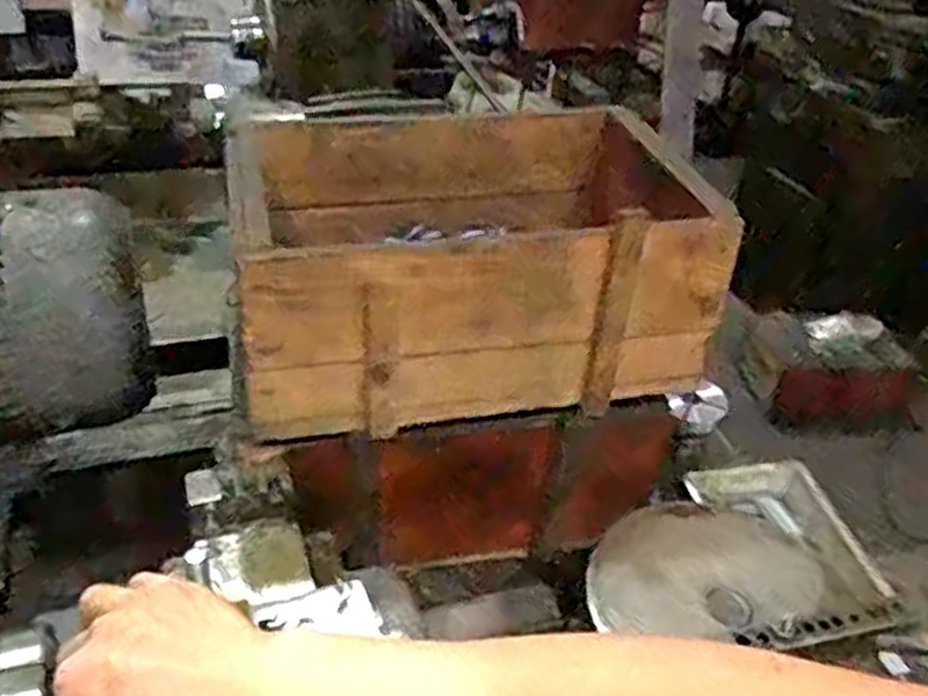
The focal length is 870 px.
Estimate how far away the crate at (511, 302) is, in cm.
71.3
